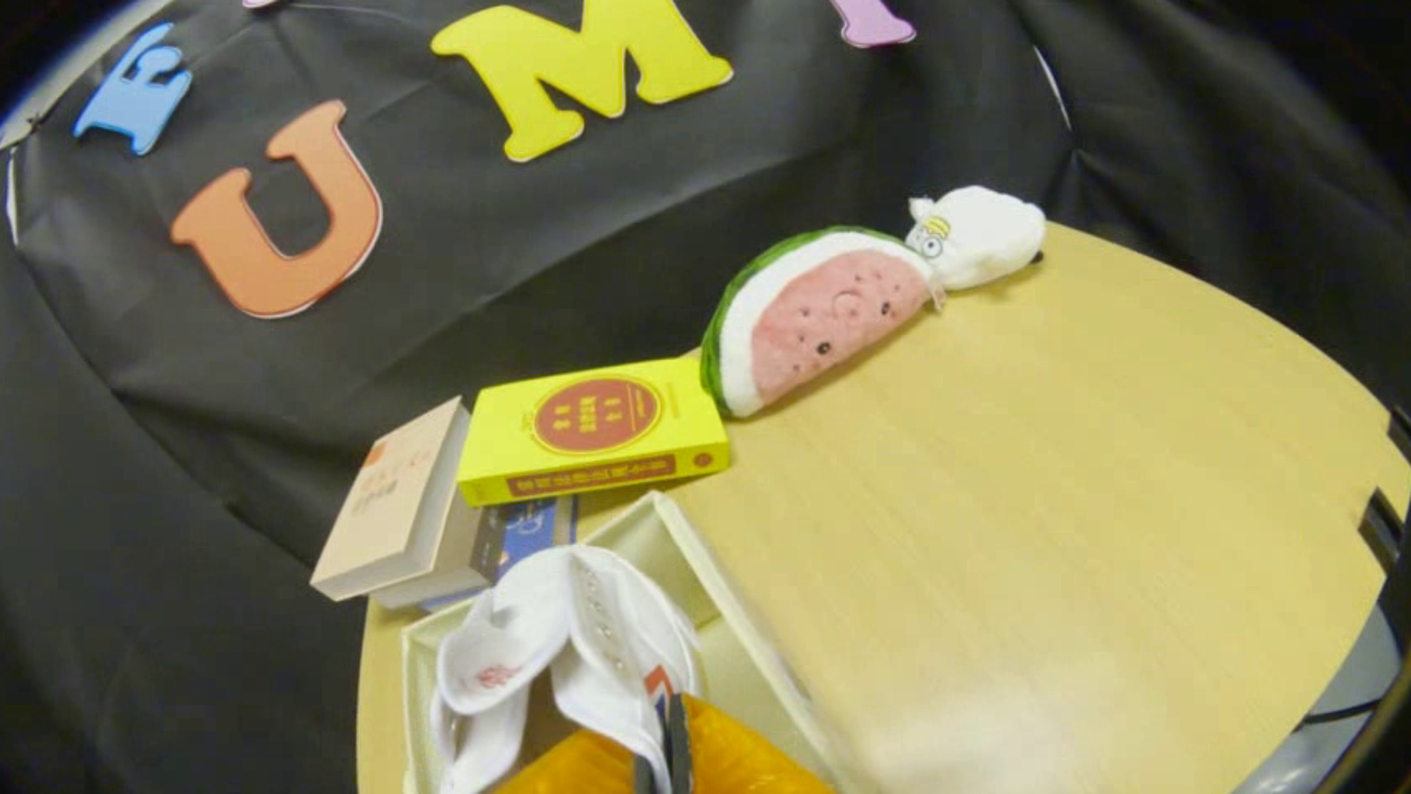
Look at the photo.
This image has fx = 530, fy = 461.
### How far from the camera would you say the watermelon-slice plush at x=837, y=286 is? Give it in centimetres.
Estimated at 49.5 cm.

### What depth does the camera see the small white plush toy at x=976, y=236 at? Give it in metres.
Depth: 0.494 m.

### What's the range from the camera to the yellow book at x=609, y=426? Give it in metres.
Estimated at 0.527 m.

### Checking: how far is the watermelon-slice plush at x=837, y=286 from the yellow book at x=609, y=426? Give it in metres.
Best guess: 0.283 m.

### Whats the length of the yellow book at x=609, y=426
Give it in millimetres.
Best guess, 265 mm.

